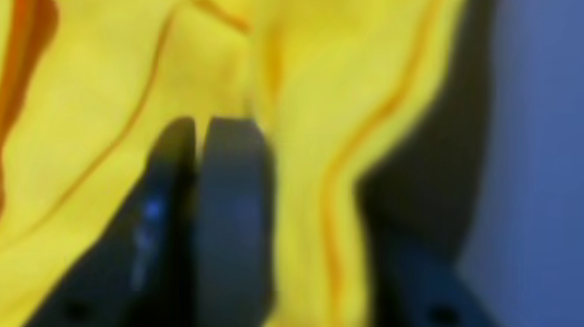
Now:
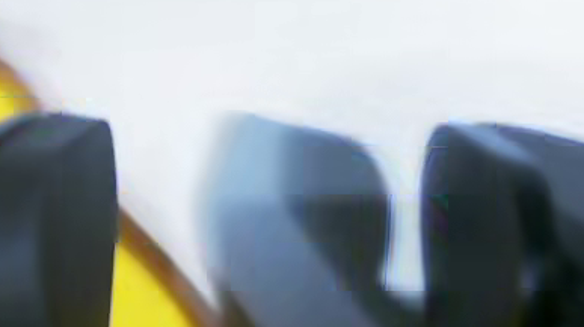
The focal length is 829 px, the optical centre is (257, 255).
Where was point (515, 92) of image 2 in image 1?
out of view
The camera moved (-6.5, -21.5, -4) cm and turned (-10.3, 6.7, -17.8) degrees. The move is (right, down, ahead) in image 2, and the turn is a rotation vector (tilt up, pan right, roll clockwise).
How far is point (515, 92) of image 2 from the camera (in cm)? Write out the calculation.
Same point in image 1: out of view, so can't triangulate
Depth: about 12.2 cm
